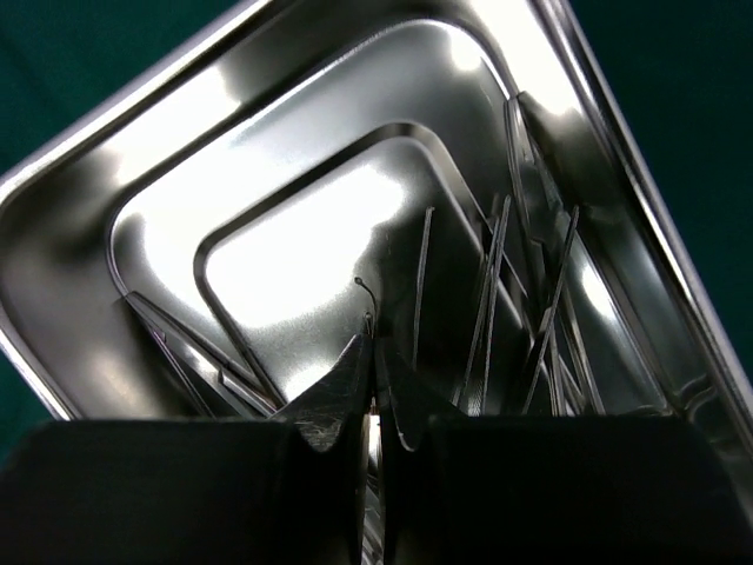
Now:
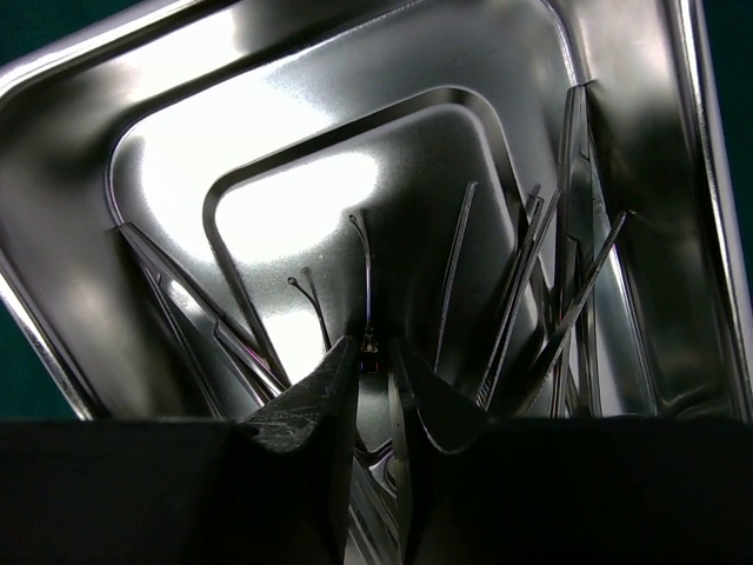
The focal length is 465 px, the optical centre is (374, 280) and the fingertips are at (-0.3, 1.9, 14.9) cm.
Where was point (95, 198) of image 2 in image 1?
[99, 274]
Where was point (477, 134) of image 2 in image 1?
[427, 160]
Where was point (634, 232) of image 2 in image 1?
[598, 225]
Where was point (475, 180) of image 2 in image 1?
[432, 205]
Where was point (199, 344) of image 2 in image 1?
[210, 395]
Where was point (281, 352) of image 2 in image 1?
[283, 390]
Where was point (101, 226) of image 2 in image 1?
[109, 299]
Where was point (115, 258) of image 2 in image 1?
[125, 326]
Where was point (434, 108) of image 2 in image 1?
[384, 143]
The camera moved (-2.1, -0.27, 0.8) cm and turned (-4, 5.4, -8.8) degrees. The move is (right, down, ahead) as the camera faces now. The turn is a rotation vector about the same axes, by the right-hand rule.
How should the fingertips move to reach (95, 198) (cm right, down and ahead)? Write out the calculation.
Match in image 1: (99, 274)
Lens distortion: small
Corrected for the turn = (99, 274) rotated by (4, -5.4, 8.8) degrees = (41, 192)
Disparity in x = 41 − 95 = -54 px
Pixels from centre = 41 − 374 = -333 px
Depth = (focal length × move right − pixels from centre × move ahead) / disparity = (465 × (-2.1) − (-333) × 0.8) / (-54) = (-976.5 − (-266.4)) / (-54) = -710.1 / (-54) = 13.2 cm
Right of the camera = (x − centre x) × depth / focal length = (95 − 374) × 13.2 / 465 = -7.9 cm
Down from the camera = (y − centre y) × depth / focal length = (198 − 280) × 13.2 / 465 = -2.3 cm
From the fingertips = (right, down, depth) − fingertips = (-7.9, -2.3, 13.2) − (-0.3, 1.9, 14.9) = (-7.6, -4.2, -1.7) cm
Between the fingers? no
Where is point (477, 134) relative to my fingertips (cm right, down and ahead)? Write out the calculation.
Match in image 1: (427, 160)
Lens distortion: small
Corrected for the turn = (427, 160) rotated by (4, -5.4, 8.8) degrees = (404, 132)
Disparity in x = 404 − 477 = -73 px
Pixels from centre = 404 − 374 = 30 px
Depth = (focal length × move right − pixels from centre × move ahead) / disparity = (465 × (-2.1) − 30 × 0.8) / (-73) = (-976.5 − 24) / (-73) = -1000.5 / (-73) = 13.7 cm
Right of the camera = (x − centre x) × depth / focal length = (477 − 374) × 13.7 / 465 = 3.0 cm
Down from the camera = (y − centre y) × depth / focal length = (134 − 280) × 13.7 / 465 = -4.3 cm
From the fingertips = (right, down, depth) − fingertips = (3.0, -4.3, 13.7) − (-0.3, 1.9, 14.9) = (3.3, -6.2, -1.2) cm
Between the fingers? no
